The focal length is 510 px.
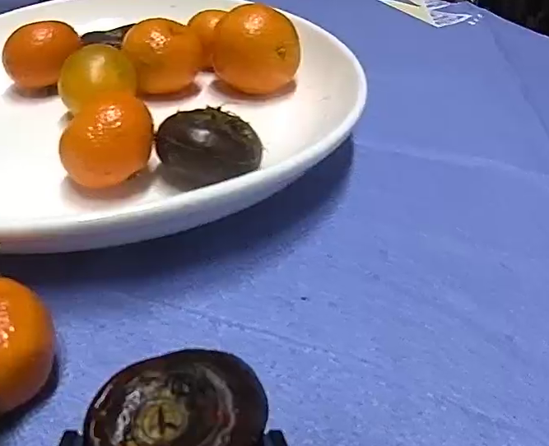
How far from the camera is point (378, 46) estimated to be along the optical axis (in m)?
0.355

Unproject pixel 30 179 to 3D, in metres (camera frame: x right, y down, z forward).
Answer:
(-0.099, -0.021, 0.191)

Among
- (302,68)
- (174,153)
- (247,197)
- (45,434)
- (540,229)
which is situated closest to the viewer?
(45,434)

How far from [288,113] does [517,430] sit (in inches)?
6.66

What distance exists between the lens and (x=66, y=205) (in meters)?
0.179

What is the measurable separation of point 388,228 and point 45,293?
0.130 meters

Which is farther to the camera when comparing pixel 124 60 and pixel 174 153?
pixel 124 60

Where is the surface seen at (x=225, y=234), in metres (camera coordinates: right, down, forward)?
(-0.018, 0.004, 0.185)

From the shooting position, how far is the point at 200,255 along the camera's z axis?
0.575ft

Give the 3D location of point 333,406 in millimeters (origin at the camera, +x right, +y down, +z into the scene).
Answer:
(18, 51, 135)

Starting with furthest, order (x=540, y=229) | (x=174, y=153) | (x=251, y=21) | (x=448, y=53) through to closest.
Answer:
(x=448, y=53), (x=251, y=21), (x=540, y=229), (x=174, y=153)

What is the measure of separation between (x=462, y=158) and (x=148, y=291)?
17.4 centimetres

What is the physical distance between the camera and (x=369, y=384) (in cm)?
14.2

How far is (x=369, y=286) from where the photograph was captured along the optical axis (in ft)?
0.566

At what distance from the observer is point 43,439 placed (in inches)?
4.53

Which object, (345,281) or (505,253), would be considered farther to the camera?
(505,253)

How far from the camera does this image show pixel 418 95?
29.9 centimetres

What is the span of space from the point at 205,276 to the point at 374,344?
0.060 m

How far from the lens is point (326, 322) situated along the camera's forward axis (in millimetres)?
158

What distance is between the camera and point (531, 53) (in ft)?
1.345

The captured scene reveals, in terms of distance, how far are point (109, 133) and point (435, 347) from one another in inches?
5.11

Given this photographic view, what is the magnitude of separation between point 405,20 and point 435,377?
359 mm

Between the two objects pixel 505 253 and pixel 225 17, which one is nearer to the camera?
pixel 505 253
